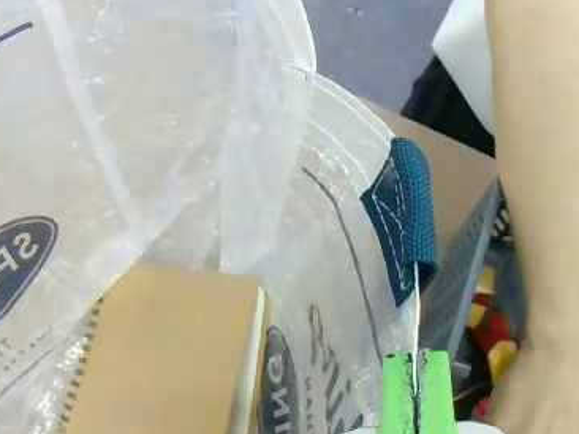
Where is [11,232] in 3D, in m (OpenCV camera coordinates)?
(-0.153, 0.006, 0.292)

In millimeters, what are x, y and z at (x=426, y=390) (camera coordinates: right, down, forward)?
(30, 39, 122)

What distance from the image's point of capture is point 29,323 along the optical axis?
32.6cm

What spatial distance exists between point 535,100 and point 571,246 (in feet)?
0.317

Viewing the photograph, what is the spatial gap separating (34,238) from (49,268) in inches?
0.94

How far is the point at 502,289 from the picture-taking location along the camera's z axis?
0.474 meters

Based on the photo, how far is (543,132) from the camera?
337mm

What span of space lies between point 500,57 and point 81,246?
289 mm

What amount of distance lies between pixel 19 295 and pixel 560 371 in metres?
0.339

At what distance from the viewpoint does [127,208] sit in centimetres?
32.5

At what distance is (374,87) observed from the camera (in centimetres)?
173.0

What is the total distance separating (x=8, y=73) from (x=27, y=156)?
50 mm

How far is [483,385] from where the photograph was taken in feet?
1.413

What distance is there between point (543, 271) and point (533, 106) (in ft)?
0.350

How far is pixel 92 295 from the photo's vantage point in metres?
0.342

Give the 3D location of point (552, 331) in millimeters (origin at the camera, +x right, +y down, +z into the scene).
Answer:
(168, 73, 336)

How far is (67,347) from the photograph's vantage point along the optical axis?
1.120 feet

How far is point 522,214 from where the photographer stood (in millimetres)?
350
